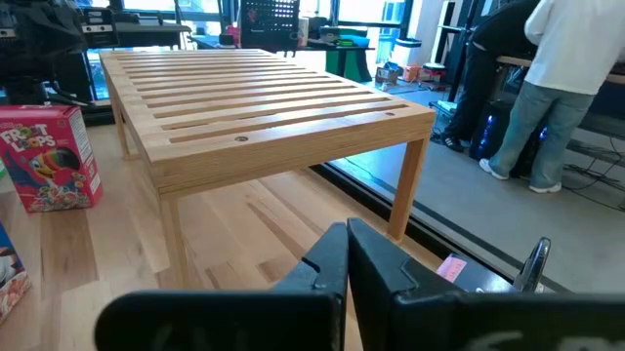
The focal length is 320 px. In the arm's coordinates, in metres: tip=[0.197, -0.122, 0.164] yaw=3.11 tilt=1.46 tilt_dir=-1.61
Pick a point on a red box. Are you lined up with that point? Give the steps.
Red box: pixel (46, 154)
Going straight down, the gripper lands: below the image
Error right in the image ≈ -0.317 m
Error up in the image ≈ 0.244 m
Image right, in the arm's axes = (cos(yaw), sin(yaw)) = (cos(3.11), sin(3.11)) = (-1.000, 0.032)
Image up, in the arm's axes = (-sin(yaw), cos(yaw)) = (-0.032, -1.000)
Move = error right · image right + error up · image up = -0.317 · (-1.000, 0.032) + 0.244 · (-0.032, -1.000) = (0.309, -0.254) m
Goal = tip + move = (0.197, -0.122) + (0.309, -0.254) = (0.506, -0.376) m
Distance to move = √(0.309² + (-0.254)²) = 0.400 m
Lined up (within 0.02 m)? 0.400 ≥ 0.02, so no
